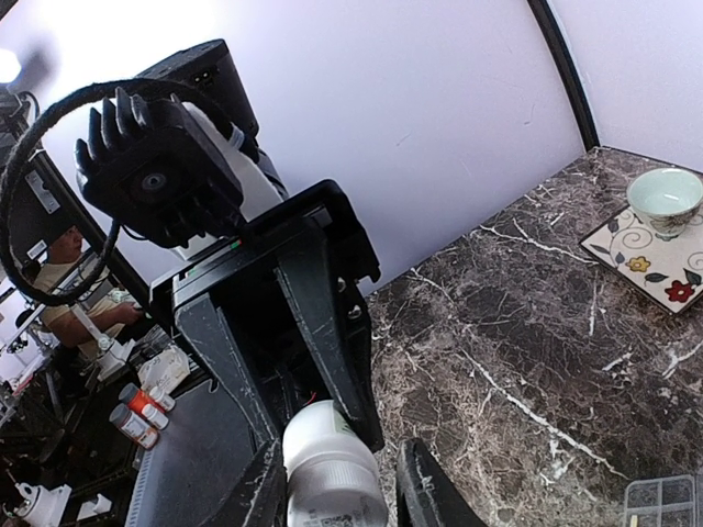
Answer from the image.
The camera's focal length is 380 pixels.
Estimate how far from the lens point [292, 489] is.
About 0.085 m
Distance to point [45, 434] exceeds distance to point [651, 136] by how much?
About 1.589 m
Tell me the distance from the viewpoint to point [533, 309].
About 0.468 m
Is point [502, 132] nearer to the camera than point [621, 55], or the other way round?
Point [621, 55]
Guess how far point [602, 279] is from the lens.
About 0.427 m
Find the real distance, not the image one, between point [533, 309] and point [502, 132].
About 0.410 m
